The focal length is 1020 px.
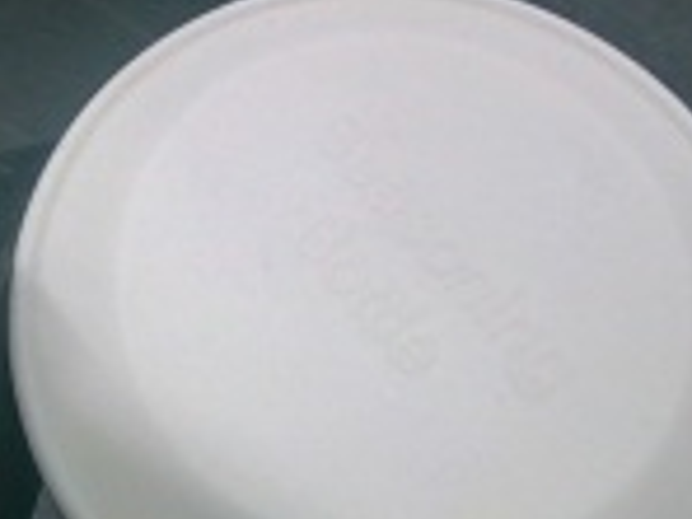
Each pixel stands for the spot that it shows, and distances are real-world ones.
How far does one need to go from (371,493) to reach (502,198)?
29 mm

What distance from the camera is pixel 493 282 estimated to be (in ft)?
0.30

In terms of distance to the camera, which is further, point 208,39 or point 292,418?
point 208,39

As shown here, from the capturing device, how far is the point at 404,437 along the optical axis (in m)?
0.08

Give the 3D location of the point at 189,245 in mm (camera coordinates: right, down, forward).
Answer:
(-14, -1, 90)

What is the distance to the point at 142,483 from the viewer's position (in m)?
0.08

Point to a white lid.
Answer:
(404,329)

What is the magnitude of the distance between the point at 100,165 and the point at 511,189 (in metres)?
0.04

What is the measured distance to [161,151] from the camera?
94 mm

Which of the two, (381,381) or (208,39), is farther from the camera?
(208,39)

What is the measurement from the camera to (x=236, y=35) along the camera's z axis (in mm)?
107

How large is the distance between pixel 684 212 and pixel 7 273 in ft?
0.20

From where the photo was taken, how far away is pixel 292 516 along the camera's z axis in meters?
0.08

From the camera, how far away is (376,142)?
97 millimetres

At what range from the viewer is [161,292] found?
0.09 m

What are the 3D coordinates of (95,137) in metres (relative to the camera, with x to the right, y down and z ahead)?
(-0.023, -0.011, 0.093)
